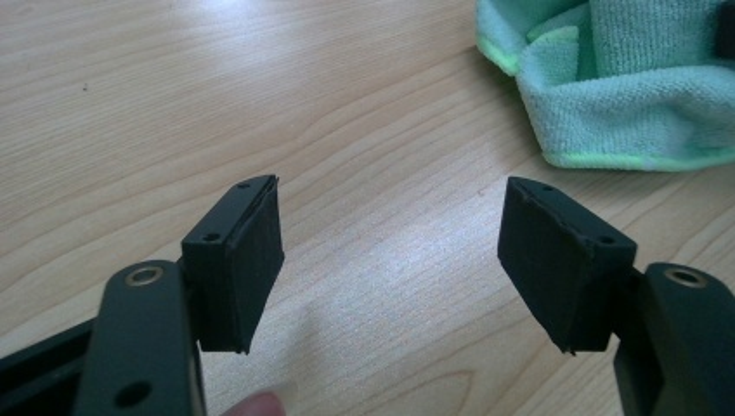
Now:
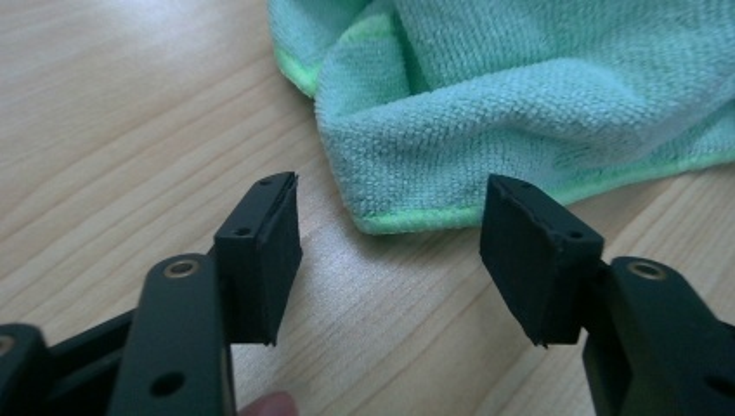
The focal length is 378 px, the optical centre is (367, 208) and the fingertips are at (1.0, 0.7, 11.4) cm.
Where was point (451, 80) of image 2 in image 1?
[626, 73]
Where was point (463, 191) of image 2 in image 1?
[634, 144]
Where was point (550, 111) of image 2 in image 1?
[710, 93]
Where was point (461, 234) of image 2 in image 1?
[626, 177]
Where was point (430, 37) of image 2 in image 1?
[617, 42]
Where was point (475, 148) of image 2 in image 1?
[645, 116]
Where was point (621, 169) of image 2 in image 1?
out of view
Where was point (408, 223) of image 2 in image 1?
[593, 161]
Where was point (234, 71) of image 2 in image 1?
[437, 63]
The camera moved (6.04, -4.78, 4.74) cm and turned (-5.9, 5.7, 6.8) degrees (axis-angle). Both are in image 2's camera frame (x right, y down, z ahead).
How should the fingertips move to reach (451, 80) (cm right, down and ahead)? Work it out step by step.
Match in image 1: (626, 73)
Lens distortion: small
Corrected for the turn = (626, 73) rotated by (5.9, -5.7, -6.8) degrees = (565, 9)
Disparity in x = 565 - 451 = 114 px
Pixels from centre = 565 - 367 = 198 px
Depth = (focal length * move right - pixels from centre * move ahead) / disparity = (378 * 6.04 - 198 * 4.74) / 114 = (2283.12 - 938.52) / 114 = 1344.6 / 114 = 11.8 cm
Right of the camera = (x - centre x) * depth / focal length = (451 - 367) * 11.8 / 378 = 2.6 cm
Down from the camera = (y - centre y) * depth / focal length = (80 - 208) * 11.8 / 378 = -4.0 cm
Offset = (right, down, depth) - fingertips = (2.6, -4.0, 11.8) - (1.0, 0.7, 11.4) = (1.6, -4.7, 0.4) cm
Between the fingers? no
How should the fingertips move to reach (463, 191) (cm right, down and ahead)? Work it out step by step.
Match in image 1: (634, 144)
Lens distortion: small
Corrected for the turn = (634, 144) rotated by (5.9, -5.7, -6.8) degrees = (576, 80)
Disparity in x = 576 - 463 = 113 px
Pixels from centre = 576 - 367 = 209 px
Depth = (focal length * move right - pixels from centre * move ahead) / disparity = (378 * 6.04 - 209 * 4.74) / 113 = (2283.12 - 990.66) / 113 = 1292.46 / 113 = 11.4 cm
Right of the camera = (x - centre x) * depth / focal length = (463 - 367) * 11.4 / 378 = 2.9 cm
Down from the camera = (y - centre y) * depth / focal length = (191 - 208) * 11.4 / 378 = -0.5 cm
Offset = (right, down, depth) - fingertips = (2.9, -0.5, 11.4) - (1.0, 0.7, 11.4) = (1.9, -1.2, 0.0) cm
Between the fingers? maybe
